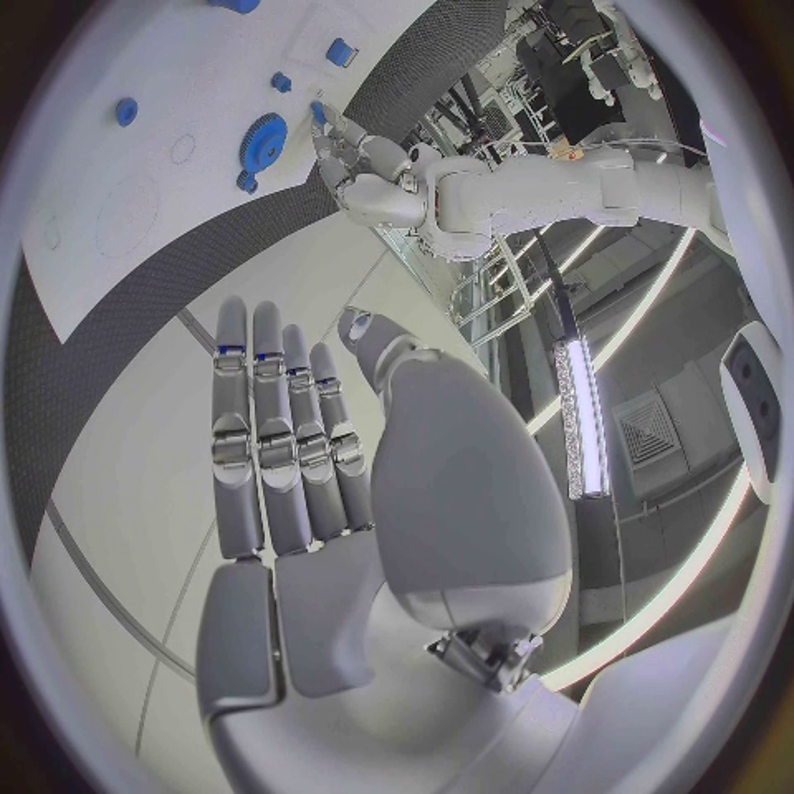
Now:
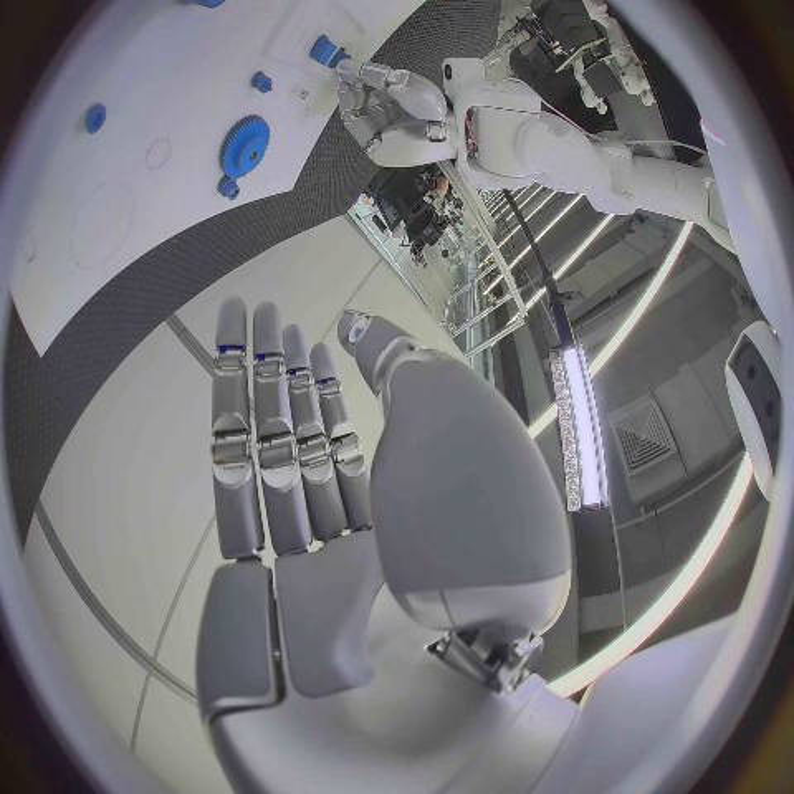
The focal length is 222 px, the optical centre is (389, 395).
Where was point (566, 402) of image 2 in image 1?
[570, 394]
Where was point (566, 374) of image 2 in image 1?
[570, 367]
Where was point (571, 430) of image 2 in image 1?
[574, 422]
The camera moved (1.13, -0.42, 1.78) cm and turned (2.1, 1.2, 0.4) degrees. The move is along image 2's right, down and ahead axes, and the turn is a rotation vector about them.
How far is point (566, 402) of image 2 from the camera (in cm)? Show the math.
Same point in image 1: (570, 394)
Lens distortion: too large to triangulate
Depth by eye ≈ 51.2 cm
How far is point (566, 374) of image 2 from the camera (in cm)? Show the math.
Same point in image 1: (570, 367)
Lens distortion: too large to triangulate
Depth by eye ≈ 52.8 cm
